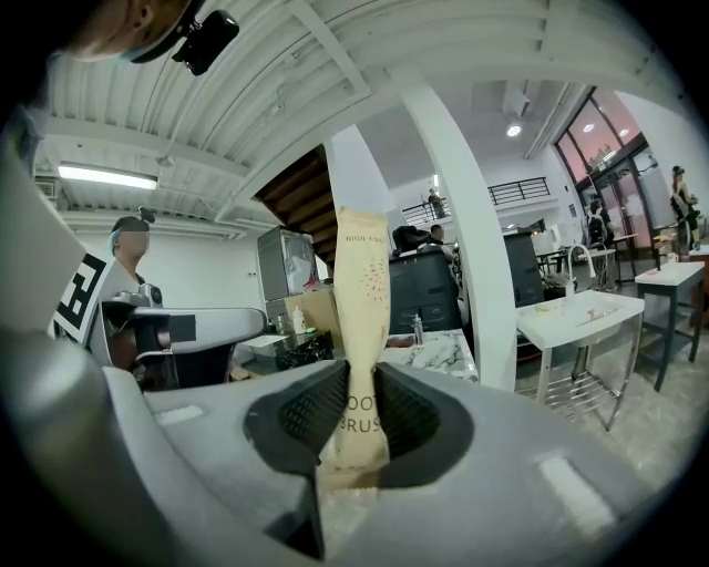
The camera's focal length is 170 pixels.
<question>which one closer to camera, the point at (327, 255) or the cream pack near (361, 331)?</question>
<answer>The cream pack near (361, 331) is nearer.</answer>
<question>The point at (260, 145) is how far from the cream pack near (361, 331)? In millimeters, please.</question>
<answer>I get 2355 millimeters.</answer>
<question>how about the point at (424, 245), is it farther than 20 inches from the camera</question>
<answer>Yes.</answer>
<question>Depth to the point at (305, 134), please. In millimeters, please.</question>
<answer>It's roughly 1283 millimeters from the lens.</answer>
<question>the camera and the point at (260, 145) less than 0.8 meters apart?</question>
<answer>No.</answer>
